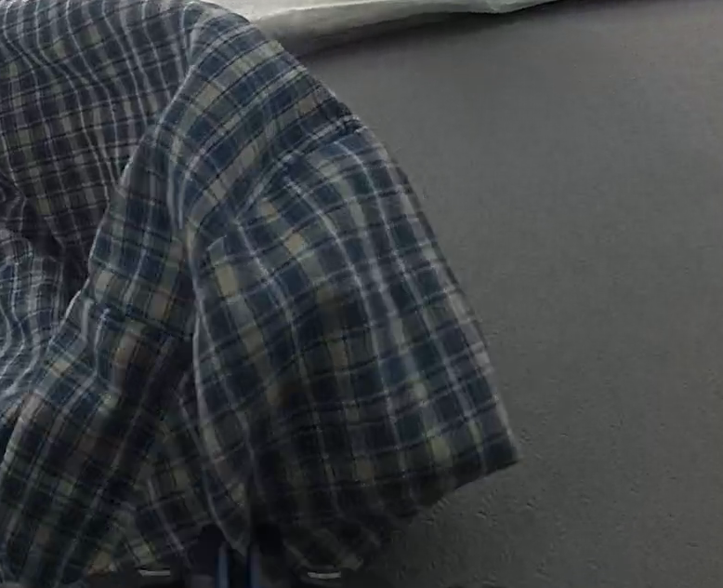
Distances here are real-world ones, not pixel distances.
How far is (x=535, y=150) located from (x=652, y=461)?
0.139 m

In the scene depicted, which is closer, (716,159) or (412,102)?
(716,159)

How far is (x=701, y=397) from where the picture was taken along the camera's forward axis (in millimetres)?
189

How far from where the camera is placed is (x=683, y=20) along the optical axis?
12.38 inches

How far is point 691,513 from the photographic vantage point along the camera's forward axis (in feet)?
0.550

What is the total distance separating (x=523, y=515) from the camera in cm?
17.8

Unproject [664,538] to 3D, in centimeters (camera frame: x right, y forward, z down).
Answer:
(8.3, 16.5, 6.2)

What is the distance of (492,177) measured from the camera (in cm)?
26.7

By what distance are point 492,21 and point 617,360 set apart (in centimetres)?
21.4

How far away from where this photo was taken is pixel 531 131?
0.280 metres

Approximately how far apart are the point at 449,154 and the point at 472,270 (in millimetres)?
64

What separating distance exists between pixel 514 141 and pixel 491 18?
0.108 m

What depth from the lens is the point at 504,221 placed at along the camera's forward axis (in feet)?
0.821

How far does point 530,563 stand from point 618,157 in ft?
0.536

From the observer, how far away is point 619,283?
8.72 inches

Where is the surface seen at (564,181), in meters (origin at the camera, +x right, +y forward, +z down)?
(0.078, 0.257, -0.044)

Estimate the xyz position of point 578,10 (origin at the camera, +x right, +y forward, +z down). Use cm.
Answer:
(11.8, 33.5, -15.0)

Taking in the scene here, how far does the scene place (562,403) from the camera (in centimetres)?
19.9

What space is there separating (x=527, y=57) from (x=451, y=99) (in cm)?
4.9
